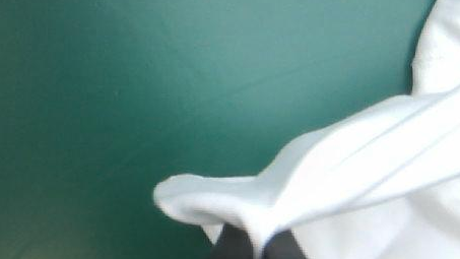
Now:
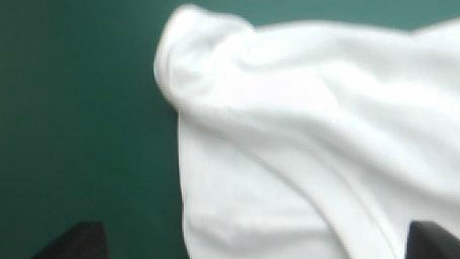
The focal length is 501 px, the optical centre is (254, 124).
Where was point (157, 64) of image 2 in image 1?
out of view
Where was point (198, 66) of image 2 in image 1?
out of view
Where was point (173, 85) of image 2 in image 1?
out of view
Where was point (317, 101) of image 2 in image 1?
out of view
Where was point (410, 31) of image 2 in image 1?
out of view
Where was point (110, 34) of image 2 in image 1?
out of view
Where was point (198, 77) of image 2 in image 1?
out of view
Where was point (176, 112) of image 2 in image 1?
out of view
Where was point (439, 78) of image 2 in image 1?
out of view
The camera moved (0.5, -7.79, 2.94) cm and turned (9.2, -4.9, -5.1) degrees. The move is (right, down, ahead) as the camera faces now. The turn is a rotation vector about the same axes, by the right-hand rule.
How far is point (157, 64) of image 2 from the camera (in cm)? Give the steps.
Same point in image 1: out of view, so can't triangulate
Depth ≈ 26.5 cm
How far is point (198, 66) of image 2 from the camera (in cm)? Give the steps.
Same point in image 1: out of view, so can't triangulate
Depth ≈ 26.5 cm
